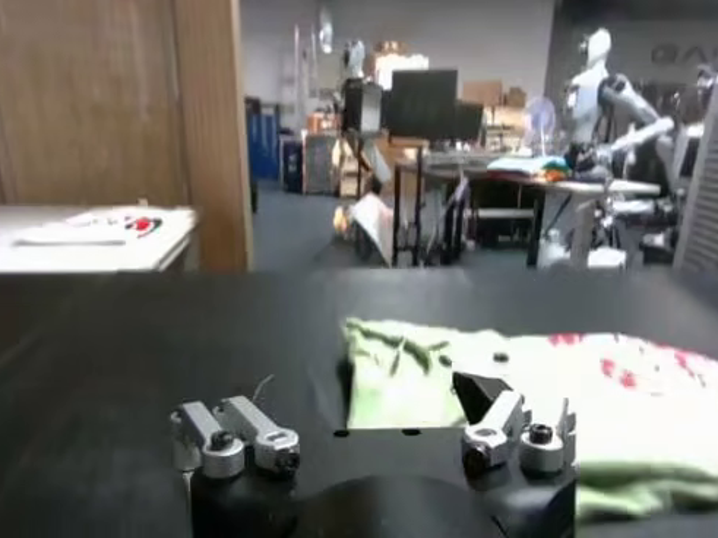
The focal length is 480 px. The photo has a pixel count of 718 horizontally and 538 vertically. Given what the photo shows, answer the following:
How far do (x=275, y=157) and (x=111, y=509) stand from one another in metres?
7.90

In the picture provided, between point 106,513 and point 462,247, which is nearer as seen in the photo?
point 106,513

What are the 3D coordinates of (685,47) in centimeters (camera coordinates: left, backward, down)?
(-498.8, -741.7, -338.5)

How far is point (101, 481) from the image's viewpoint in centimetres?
29.6

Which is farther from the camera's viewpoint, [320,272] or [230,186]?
[230,186]

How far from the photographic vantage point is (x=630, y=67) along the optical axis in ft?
25.13

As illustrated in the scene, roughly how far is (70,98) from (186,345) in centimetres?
118.2

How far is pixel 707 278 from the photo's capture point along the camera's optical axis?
0.73 m

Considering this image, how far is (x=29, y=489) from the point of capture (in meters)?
0.29

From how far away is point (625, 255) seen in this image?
2.96 meters

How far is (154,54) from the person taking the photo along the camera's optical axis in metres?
1.36

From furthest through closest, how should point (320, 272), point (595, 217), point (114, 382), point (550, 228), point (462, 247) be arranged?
point (462, 247), point (550, 228), point (595, 217), point (320, 272), point (114, 382)

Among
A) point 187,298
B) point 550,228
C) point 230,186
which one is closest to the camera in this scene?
point 187,298

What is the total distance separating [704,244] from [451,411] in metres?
1.49

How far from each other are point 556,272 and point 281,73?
296.53 inches

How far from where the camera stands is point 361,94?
3045mm

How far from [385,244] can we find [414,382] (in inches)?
123.57

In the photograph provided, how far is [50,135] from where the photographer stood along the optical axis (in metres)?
1.32

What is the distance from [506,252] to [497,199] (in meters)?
0.53

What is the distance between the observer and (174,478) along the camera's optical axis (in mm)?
302

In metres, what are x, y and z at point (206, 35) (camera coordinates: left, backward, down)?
(0.358, -1.119, -0.549)

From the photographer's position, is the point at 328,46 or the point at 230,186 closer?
the point at 230,186

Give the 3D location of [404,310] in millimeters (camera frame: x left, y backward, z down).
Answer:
(-55, -589, 51)
